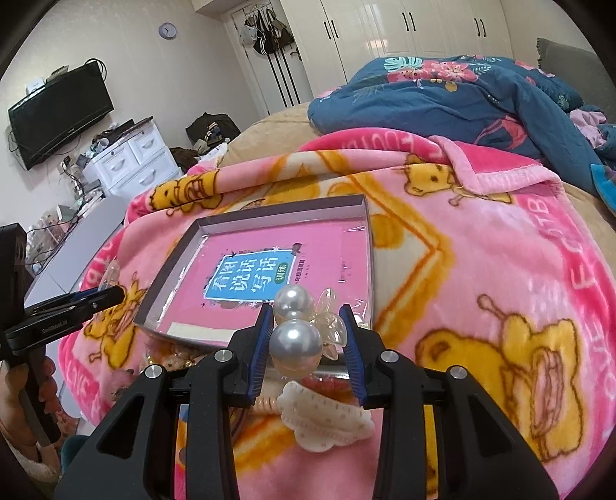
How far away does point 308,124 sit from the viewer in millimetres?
906

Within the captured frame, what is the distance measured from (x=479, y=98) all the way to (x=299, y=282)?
1.735ft

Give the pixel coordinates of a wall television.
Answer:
[57, 112]

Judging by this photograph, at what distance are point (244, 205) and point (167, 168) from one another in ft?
4.26

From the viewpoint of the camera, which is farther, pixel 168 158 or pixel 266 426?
pixel 168 158

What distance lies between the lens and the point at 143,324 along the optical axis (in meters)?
0.26

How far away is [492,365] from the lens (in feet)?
0.47

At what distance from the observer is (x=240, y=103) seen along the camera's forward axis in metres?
2.56

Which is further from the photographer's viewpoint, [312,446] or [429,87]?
[429,87]

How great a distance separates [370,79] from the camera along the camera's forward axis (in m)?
0.46

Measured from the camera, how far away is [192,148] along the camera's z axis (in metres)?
1.94

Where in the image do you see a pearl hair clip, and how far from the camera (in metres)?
(295, 340), 0.099 metres

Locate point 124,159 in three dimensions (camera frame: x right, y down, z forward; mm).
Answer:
(-1098, -569, 1034)

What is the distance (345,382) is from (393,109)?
0.50m

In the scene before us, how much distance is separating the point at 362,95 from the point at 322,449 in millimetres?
651

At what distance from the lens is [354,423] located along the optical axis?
13.4cm

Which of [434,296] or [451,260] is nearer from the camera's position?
[434,296]

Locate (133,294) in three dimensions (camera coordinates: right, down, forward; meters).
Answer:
(-0.331, 0.078, 0.360)

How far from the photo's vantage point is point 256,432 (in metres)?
0.17
